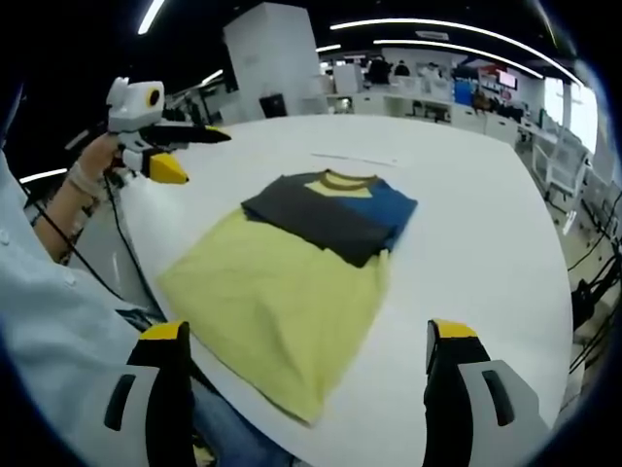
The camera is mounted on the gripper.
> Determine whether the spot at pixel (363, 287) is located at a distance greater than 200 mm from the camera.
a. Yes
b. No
a
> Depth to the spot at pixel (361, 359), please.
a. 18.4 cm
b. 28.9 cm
a
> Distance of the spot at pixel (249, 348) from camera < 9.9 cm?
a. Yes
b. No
b
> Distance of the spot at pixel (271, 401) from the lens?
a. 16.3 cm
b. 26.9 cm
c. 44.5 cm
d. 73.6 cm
a
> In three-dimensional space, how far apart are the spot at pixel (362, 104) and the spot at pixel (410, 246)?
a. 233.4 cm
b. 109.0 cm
a
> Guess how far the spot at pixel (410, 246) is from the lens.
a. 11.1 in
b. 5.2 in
a
